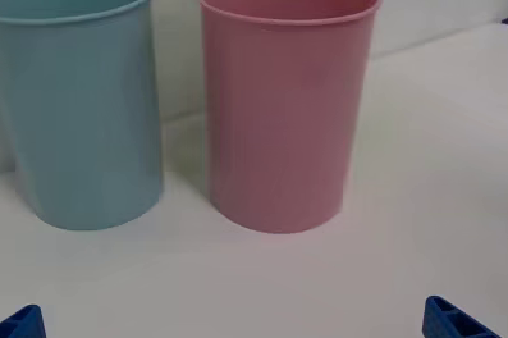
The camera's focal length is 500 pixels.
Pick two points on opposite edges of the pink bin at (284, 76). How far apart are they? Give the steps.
Real size ≈ 14.2 cm
Edge pixels: (207, 102), (358, 102)
Size in the image = 358 - 207 = 151 px
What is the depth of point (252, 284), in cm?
46.4
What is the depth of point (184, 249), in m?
0.503
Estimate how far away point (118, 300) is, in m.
0.450
